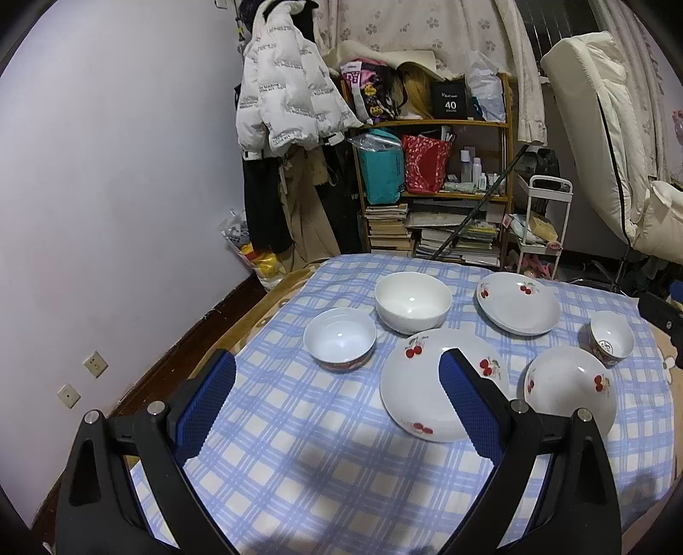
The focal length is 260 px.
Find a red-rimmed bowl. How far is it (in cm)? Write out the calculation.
Location: (340, 340)
Edges: (303, 338), (375, 338)
Span in pixels = 375 − 303 = 72 px
Actual span ≈ 11.3 cm
Depth = focal length × actual span / span in pixels = 260 × 11.3 / 72 = 40.8 cm
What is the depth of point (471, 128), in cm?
100.5
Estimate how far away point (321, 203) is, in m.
1.214
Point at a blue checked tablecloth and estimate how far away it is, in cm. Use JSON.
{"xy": [299, 448], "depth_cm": 29.4}
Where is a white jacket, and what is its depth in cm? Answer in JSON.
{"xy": [282, 98], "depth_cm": 70.1}
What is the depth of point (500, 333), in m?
0.394
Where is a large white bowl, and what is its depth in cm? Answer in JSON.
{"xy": [413, 308], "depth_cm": 48.2}
